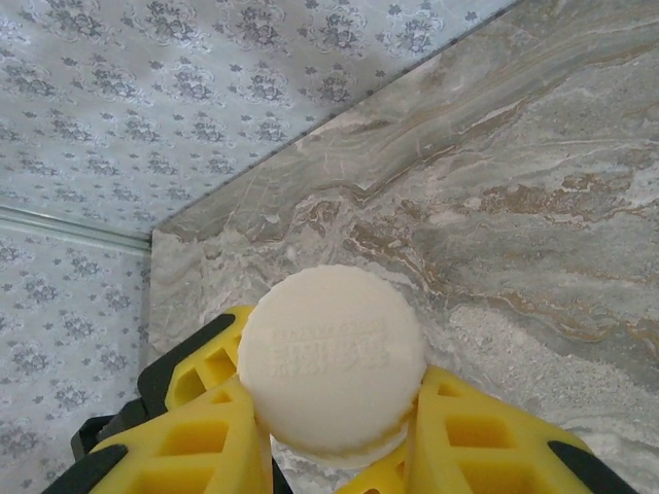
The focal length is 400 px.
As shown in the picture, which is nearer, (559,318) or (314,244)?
(559,318)

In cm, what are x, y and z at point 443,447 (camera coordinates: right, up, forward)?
(1.7, -3.1, 6.2)

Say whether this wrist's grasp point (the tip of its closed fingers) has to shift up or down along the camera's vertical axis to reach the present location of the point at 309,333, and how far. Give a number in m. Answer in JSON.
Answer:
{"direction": "up", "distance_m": 0.017}

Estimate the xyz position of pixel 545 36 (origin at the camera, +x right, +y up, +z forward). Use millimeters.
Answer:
(210, 207, 391)

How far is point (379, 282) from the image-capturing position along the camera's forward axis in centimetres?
9.0

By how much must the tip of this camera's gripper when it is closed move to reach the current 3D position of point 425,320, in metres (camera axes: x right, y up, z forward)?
(0.095, -0.039, 0.313)

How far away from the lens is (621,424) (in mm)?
293

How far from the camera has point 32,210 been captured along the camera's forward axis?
68.4 centimetres

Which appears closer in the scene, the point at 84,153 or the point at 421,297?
the point at 421,297

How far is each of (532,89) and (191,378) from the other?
1.323ft

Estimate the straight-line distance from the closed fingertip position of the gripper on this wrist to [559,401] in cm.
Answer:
30.5

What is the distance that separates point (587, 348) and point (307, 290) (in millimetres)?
316

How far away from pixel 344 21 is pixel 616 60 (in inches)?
10.12

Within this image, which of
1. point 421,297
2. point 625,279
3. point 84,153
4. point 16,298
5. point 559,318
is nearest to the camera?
point 625,279

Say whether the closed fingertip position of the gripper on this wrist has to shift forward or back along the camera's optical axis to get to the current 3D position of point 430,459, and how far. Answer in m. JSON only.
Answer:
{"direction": "back", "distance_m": 0.035}

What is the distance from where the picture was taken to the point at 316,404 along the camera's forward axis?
7.9 centimetres

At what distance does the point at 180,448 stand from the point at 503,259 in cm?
35.8

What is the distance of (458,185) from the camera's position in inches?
16.34

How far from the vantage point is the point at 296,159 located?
22.95 inches

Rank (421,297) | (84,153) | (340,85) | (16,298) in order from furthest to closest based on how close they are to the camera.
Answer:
(16,298), (84,153), (340,85), (421,297)

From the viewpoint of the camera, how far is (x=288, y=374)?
8.1 cm

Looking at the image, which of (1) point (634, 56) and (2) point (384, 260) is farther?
(2) point (384, 260)

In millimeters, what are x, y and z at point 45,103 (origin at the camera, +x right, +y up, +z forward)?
(-342, 173, 478)

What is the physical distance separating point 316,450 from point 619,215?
346 mm

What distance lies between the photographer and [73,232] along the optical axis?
0.741 m

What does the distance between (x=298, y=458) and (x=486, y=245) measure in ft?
1.053

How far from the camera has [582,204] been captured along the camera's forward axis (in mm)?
340
